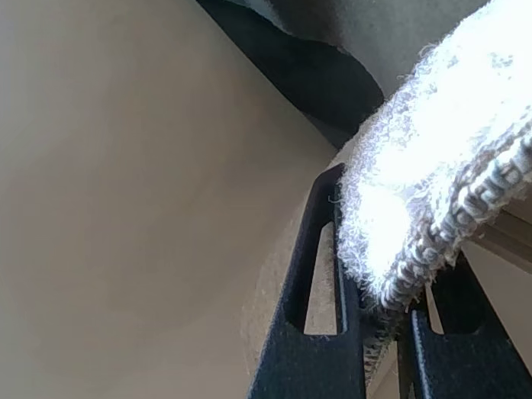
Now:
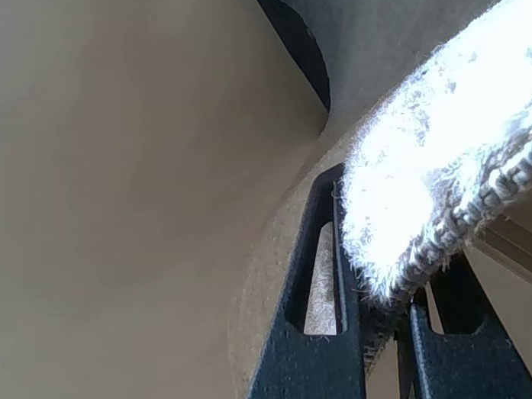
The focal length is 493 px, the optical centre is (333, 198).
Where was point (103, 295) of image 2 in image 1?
[121, 366]
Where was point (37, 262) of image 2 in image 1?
[47, 344]
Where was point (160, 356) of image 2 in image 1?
out of view
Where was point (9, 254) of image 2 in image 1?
[16, 340]
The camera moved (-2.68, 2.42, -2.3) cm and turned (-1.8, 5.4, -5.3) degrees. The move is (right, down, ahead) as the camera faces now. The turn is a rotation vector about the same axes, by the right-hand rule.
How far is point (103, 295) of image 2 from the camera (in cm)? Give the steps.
Match in image 1: (121, 366)
Lens distortion: small
With the camera's turn undone = (121, 366) rotated by (1.8, -5.4, 5.3) degrees = (51, 333)
Disparity in x = 51 − 103 = -52 px
Pixels from centre = 51 − 333 = -282 px
Depth = (focal length × move right − pixels from centre × move ahead) / disparity = (493 × (-2.68) − (-282) × (-2.3)) / (-52) = (-1321.24 − 648.6) / (-52) = -1969.84 / (-52) = 37.9 cm
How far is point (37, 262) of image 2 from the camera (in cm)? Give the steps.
Match in image 1: (47, 344)
Lens distortion: small
With the camera's turn undone = (47, 344) rotated by (1.8, -5.4, 5.3) degrees = (-29, 305)
Disparity in x = -29 − 37 = -66 px
Pixels from centre = -29 − 333 = -362 px
Depth = (focal length × move right − pixels from centre × move ahead) / disparity = (493 × (-2.68) − (-362) × (-2.3)) / (-66) = (-1321.24 − 832.6) / (-66) = -2153.84 / (-66) = 32.6 cm
